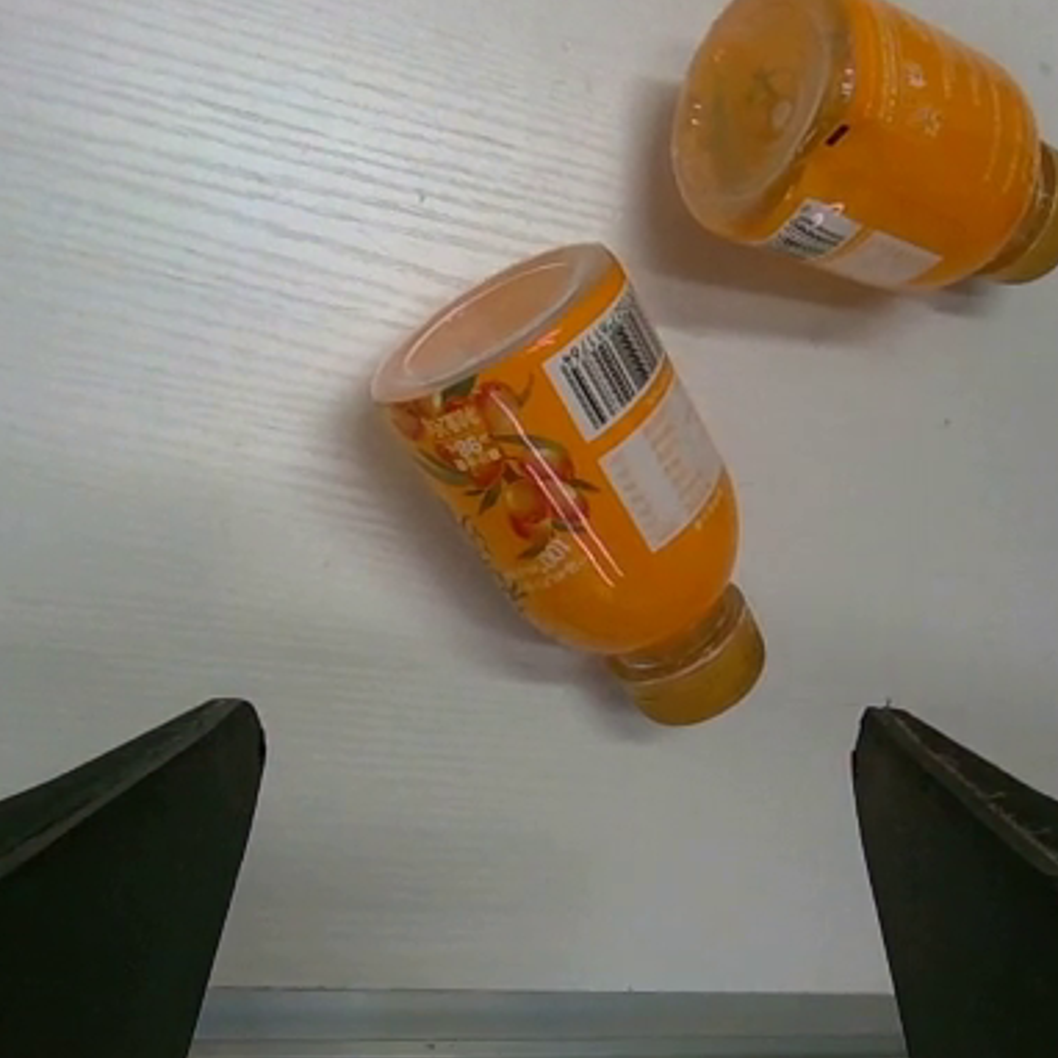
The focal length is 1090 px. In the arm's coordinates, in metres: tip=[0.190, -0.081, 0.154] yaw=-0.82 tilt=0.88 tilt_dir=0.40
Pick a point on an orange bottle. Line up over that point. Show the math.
Orange bottle: pixel (541, 408)
Where the gripper would land: (360, 633)
Offset right in the image ≈ 0.024 m
Offset up in the image ≈ 0.051 m
Image right, in the arm's axes = (cos(yaw), sin(yaw)) = (cos(-0.82), sin(-0.82)) = (0.682, -0.731)
Image up, in the arm's axes = (-sin(yaw), cos(yaw)) = (0.731, 0.682)
Move = offset right × image right + offset up × image up = 0.024 × (0.682, -0.731) + 0.051 × (0.731, 0.682) = (0.054, 0.017) m
Target = tip + move = (0.190, -0.081) + (0.054, 0.017) = (0.244, -0.064) m
Distance to move = √(0.054² + 0.017²) = 0.057 m
Lined up before moving (within 0.02 m)? 0.057 ≥ 0.02, so no
